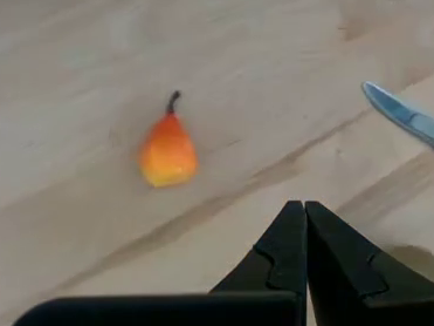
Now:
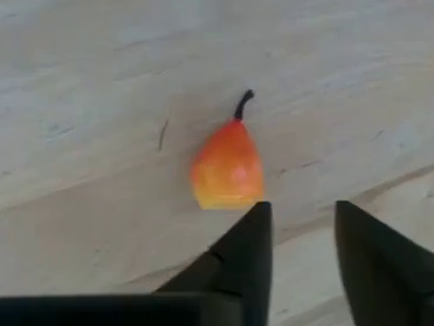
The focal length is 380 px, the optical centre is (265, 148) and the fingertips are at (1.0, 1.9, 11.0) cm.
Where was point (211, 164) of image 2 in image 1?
[155, 153]
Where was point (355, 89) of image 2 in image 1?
[260, 78]
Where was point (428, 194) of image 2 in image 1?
[337, 150]
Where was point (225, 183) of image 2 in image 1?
[168, 166]
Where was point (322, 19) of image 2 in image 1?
[225, 28]
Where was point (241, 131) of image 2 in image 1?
[175, 124]
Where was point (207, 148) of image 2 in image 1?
[150, 140]
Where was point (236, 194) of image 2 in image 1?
[179, 173]
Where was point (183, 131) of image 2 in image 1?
[128, 131]
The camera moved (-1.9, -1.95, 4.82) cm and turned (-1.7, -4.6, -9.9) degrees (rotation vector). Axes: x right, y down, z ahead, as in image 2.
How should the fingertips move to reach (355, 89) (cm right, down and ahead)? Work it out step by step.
Match in image 1: (260, 78)
Lens distortion: small
Without the rotation = (260, 78) rotated by (1.7, 4.6, 9.9) degrees = (304, 69)
Shift in x = 304 - 355 = -51 px
Pixels from centre = 304 - 265 = 39 px
Depth = (focal length * move right - pixels from centre * move ahead) / shift = (380 * (-1.9) - 39 * 4.82) / (-51) = (-722 - 187.98) / (-51) = -909.98 / (-51) = 17.8 cm
Right of the camera = (x - centre x) * depth / focal length = (355 - 265) * 17.8 / 380 = 4.2 cm
Down from the camera = (y - centre y) * depth / focal length = (89 - 148) * 17.8 / 380 = -2.8 cm
From the fingertips = (right, down, depth) - fingertips = (4.2, -2.8, 17.8) - (1.0, 1.9, 11.0) = (3.2, -4.7, 6.8) cm
Between the fingers? no
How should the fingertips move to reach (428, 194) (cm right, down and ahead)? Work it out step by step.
Match in image 1: (337, 150)
Lens distortion: small
Without the rotation = (337, 150) rotated by (1.7, 4.6, 9.9) degrees = (369, 154)
Shift in x = 369 - 428 = -59 px
Pixels from centre = 369 - 265 = 104 px
Depth = (focal length * move right - pixels from centre * move ahead) / shift = (380 * (-1.9) - 104 * 4.82) / (-59) = (-722 - 501.28) / (-59) = -1223.28 / (-59) = 20.7 cm
Right of the camera = (x - centre x) * depth / focal length = (428 - 265) * 20.7 / 380 = 8.9 cm
Down from the camera = (y - centre y) * depth / focal length = (194 - 148) * 20.7 / 380 = 2.5 cm
From the fingertips = (right, down, depth) - fingertips = (8.9, 2.5, 20.7) - (1.0, 1.9, 11.0) = (7.9, 0.6, 9.7) cm
Between the fingers? no
